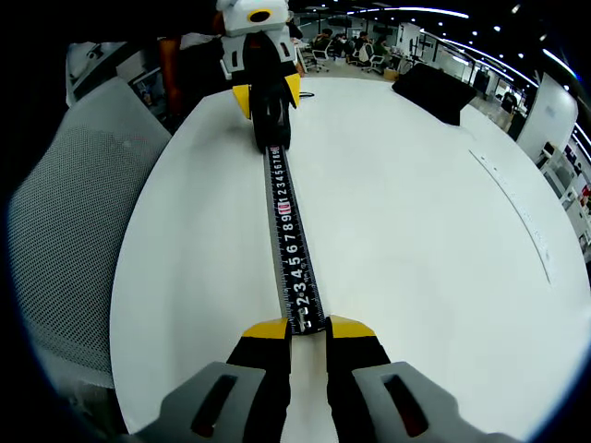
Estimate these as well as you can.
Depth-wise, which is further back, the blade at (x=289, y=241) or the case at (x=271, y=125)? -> The case lies farther out.
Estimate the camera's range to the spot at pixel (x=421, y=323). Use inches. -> That's 5 in.
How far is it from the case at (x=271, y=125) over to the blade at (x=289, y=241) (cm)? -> It comes to 14 cm.
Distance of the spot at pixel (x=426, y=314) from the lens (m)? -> Around 0.12 m.
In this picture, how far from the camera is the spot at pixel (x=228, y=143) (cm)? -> Roughly 26 cm from the viewpoint.
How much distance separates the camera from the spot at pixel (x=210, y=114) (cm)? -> Estimated at 34 cm.
